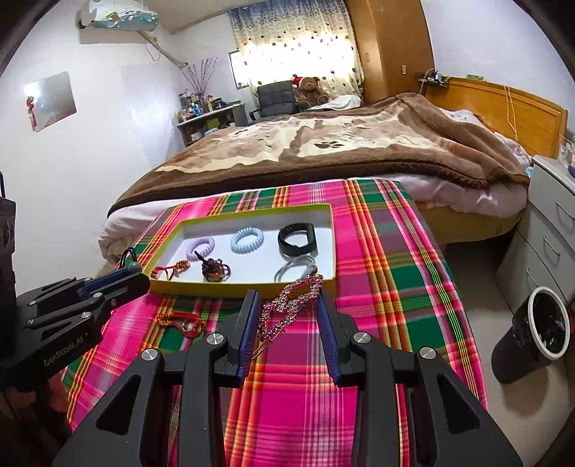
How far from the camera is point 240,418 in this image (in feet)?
0.482

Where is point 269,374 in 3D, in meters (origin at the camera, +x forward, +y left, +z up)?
(0.180, 0.015, -0.125)

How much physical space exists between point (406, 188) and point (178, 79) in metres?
2.935

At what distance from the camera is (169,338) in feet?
0.742

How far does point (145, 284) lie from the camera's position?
0.150m

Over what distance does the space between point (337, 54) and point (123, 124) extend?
7.692 ft

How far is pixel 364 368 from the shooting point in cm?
6.4

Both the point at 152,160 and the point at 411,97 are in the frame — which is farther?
the point at 152,160

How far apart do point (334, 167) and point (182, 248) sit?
1.375ft

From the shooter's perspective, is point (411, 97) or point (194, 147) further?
point (411, 97)

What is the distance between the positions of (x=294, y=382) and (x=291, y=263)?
15.4 cm

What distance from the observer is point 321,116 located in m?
1.496

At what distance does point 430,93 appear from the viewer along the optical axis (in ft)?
4.128

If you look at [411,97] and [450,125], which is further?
[411,97]

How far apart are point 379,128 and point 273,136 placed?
2.010ft

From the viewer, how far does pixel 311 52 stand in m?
1.845

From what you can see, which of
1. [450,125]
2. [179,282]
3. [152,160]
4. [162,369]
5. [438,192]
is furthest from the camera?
[152,160]

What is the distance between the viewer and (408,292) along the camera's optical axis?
216 millimetres

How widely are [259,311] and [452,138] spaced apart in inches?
42.49

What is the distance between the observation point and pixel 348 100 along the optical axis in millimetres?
1957

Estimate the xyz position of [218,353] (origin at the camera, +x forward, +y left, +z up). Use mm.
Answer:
(72, 25, -42)

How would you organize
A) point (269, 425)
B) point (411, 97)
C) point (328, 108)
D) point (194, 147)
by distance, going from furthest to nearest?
point (328, 108), point (411, 97), point (194, 147), point (269, 425)

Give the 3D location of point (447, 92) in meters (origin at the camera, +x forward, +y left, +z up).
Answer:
(1.056, -1.241, 1.143)
